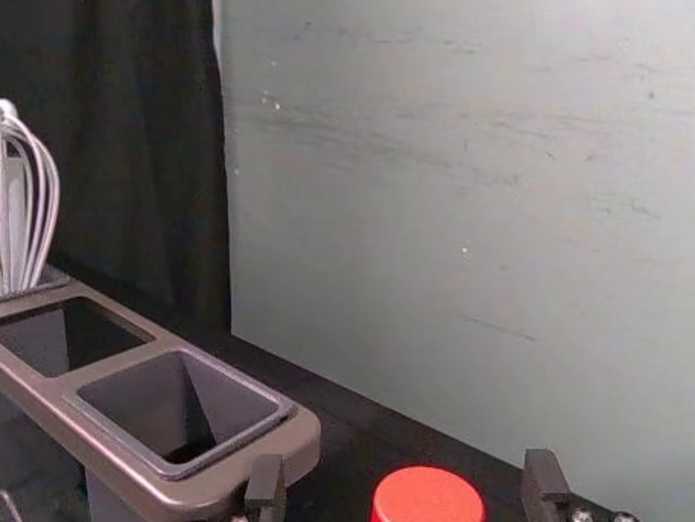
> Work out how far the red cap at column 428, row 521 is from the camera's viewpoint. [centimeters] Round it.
Roughly 15 cm
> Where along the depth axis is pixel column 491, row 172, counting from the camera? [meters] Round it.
Roughly 0.72 m
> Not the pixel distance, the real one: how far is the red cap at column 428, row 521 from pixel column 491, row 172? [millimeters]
Roughly 610 mm
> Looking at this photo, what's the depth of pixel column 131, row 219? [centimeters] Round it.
Roughly 98 cm
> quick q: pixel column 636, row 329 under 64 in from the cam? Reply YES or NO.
YES
